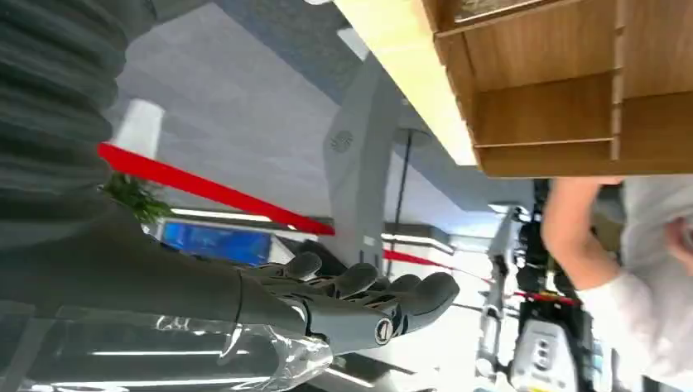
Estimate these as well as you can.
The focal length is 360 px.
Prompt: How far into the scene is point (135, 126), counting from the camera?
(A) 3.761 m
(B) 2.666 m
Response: B

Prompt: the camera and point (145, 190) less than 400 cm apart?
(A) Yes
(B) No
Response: A

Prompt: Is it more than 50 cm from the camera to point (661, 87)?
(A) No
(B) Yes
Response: A

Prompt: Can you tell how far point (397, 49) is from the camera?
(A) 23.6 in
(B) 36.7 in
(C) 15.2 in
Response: C

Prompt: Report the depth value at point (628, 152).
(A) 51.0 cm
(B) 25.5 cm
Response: B

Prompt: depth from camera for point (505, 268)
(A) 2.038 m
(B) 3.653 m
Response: A

